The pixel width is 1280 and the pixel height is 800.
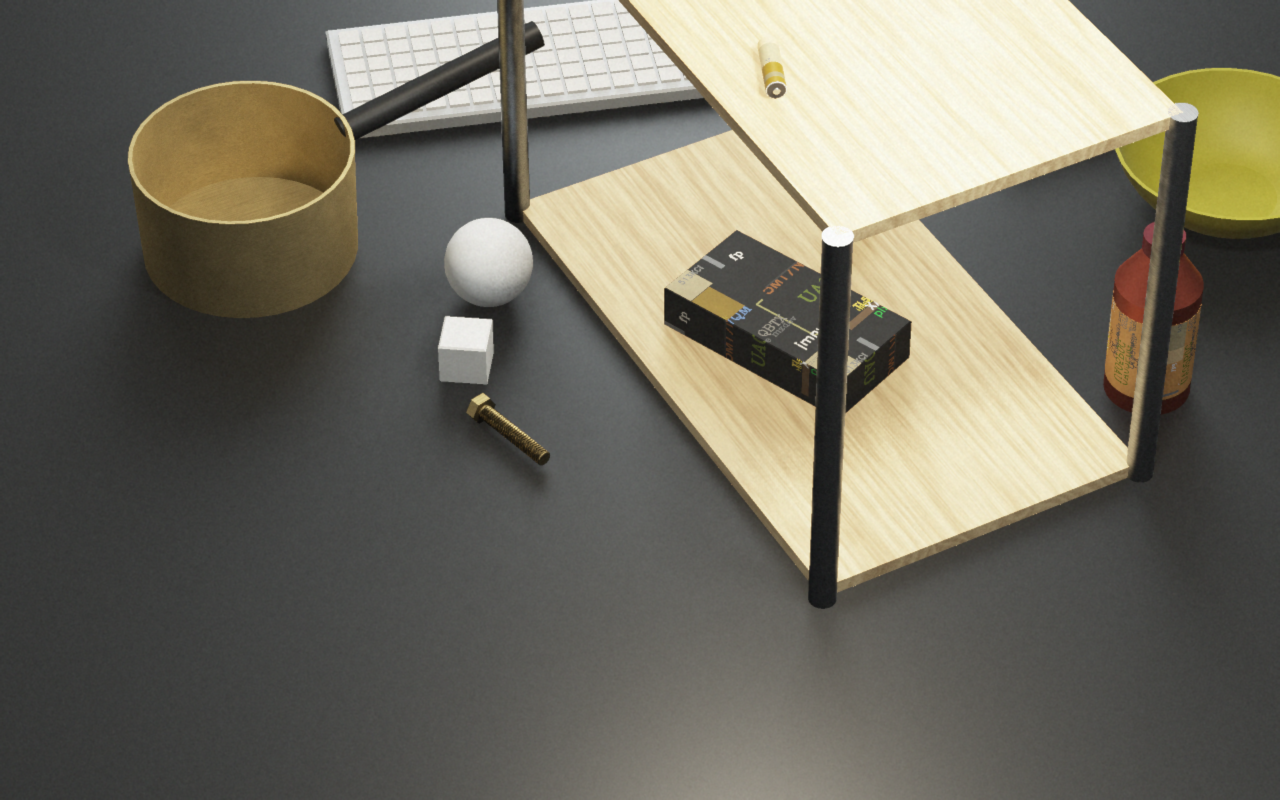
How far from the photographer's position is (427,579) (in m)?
2.607

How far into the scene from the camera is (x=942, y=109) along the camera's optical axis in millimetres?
2460

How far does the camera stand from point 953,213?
113.97 inches

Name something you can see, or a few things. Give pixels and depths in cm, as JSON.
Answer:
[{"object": "bowl", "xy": [1221, 153], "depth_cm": 293.8}, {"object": "battery", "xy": [772, 67], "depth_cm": 247.1}]

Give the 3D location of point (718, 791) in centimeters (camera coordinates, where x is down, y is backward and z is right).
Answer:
(25.8, -246.3, 5.2)

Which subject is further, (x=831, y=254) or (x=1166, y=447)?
(x=1166, y=447)

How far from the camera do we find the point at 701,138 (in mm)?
2963

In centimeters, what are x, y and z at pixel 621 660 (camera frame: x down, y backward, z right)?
(17.8, -255.0, -1.3)

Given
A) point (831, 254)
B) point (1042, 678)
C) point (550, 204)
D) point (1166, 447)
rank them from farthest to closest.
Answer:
point (550, 204) → point (1166, 447) → point (1042, 678) → point (831, 254)

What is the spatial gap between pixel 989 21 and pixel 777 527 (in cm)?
38.6

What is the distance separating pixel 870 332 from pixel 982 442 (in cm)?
11.6

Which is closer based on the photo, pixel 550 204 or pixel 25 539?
pixel 25 539

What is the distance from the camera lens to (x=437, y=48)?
9.921ft

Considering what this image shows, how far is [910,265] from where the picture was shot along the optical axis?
9.296 ft

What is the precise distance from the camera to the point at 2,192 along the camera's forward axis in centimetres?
291.8

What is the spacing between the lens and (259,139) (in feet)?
9.514

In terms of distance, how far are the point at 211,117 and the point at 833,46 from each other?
590 mm

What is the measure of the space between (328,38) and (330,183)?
0.192 meters
